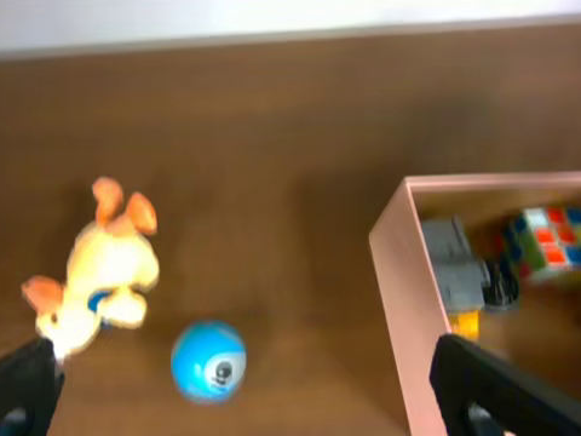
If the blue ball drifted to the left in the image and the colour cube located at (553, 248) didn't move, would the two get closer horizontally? No.
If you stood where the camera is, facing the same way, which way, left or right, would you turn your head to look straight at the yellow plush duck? Left.
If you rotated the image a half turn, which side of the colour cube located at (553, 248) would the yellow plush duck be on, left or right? Right.
